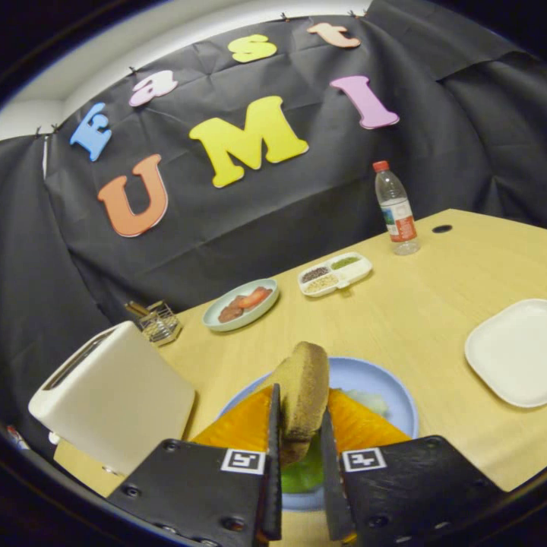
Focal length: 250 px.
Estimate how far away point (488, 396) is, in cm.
14.0
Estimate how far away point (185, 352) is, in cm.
47.0
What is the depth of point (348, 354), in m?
0.295
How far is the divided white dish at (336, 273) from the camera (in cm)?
58.4
